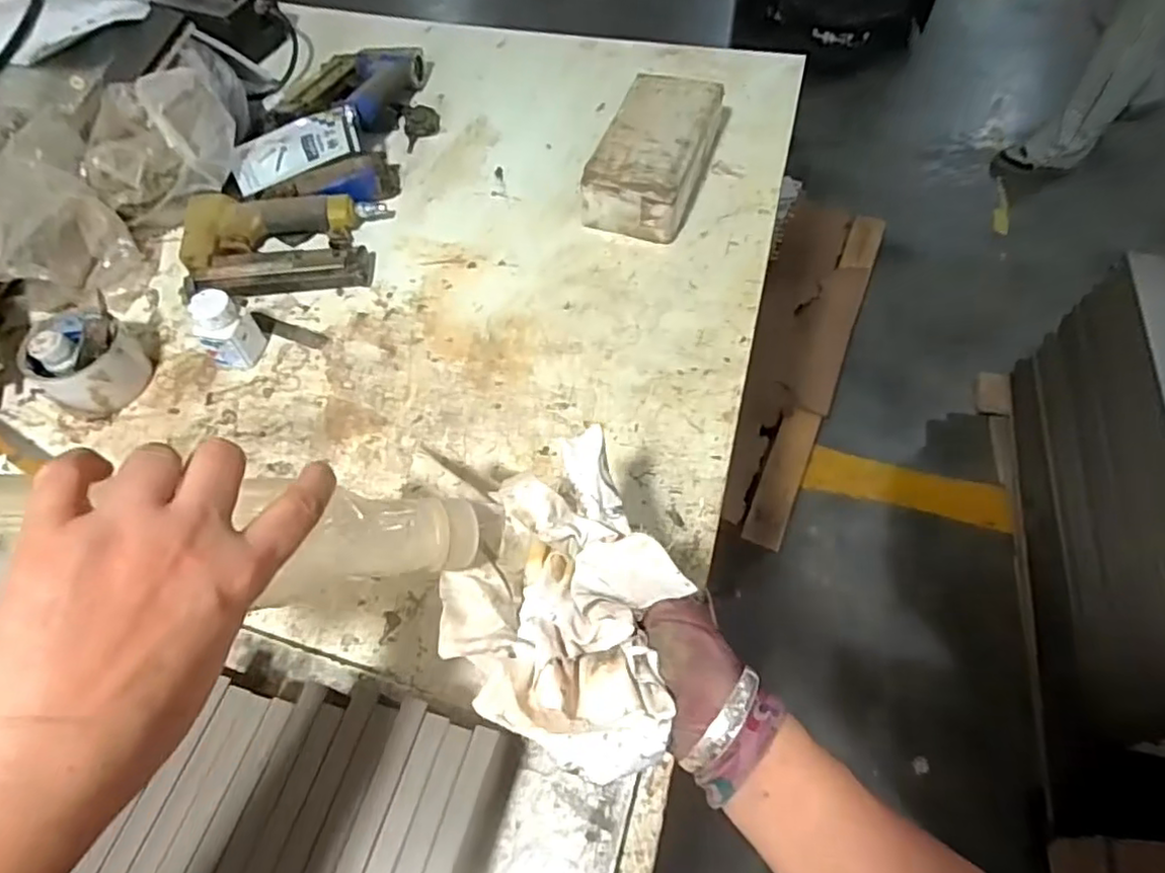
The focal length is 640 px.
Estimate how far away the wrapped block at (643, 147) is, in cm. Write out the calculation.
Edge pixels: (681, 77), (618, 234)
Real span ≈ 18.3 cm
Span in pixels = √((681 − 618)² + (234 − 77)²) = 169 px
Depth = focal length × real span ÷ span in pixels = 640 × 18.3 ÷ 169 = 69.3 cm
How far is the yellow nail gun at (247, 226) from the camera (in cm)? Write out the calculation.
Edge pixels: (183, 222), (393, 216)
Real span ≈ 21.7 cm
Span in pixels = √((393 − 183)² + (222 − 216)²) = 210 px
Depth = focal length × real span ÷ span in pixels = 640 × 21.7 ÷ 210 = 66.1 cm
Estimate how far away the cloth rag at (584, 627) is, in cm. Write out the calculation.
Edge pixels: (491, 491), (656, 763)
Real span ≈ 18.2 cm
Span in pixels = √((656 − 491)² + (763 − 491)²) = 318 px
Depth = focal length × real span ÷ span in pixels = 640 × 18.2 ÷ 318 = 36.6 cm
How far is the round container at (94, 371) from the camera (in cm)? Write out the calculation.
Edge pixels: (19, 365), (153, 365)
Real span ≈ 12.1 cm
Span in pixels = 153 − 19 = 134 px
Depth = focal length × real span ÷ span in pixels = 640 × 12.1 ÷ 134 = 57.8 cm
